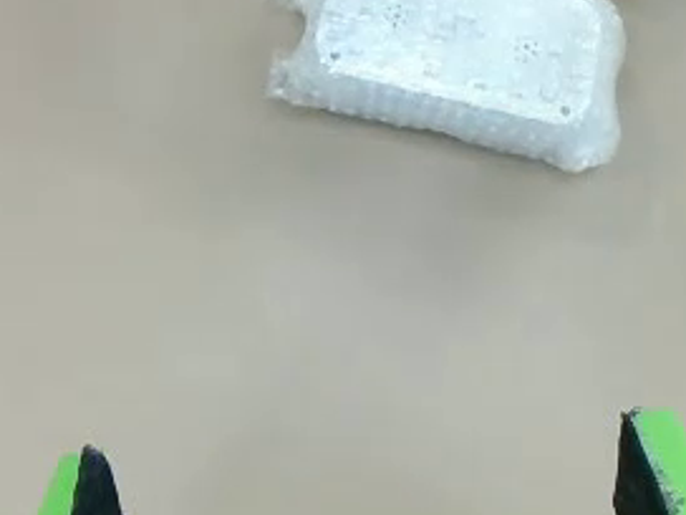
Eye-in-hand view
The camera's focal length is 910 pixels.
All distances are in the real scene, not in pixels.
distance from point (372, 238) to point (324, 331)? A rough figure will do. Tell me briefly.
About 0.05 meters, straight-line.
How far apart, point to point, are point (407, 21) and point (240, 339)? A rough figure will do. Tell me briefly.
Looks like 0.18 meters.
What's the straight distance from point (498, 74) over to point (134, 59)? A rough figure will do. Tell me briefly.
About 0.19 meters, straight-line.
Let me know the depth of point (372, 238). A rough figure will do. Tell me briefly.
The depth is 0.46 meters.
Work out how far point (240, 339) is from the camera's viewpoint. A rough figure will do. Tell me briefly.
Around 0.45 meters.
Give me the range from the camera to point (324, 331). A rough figure will do. Tell me briefly.
0.45 meters or so.
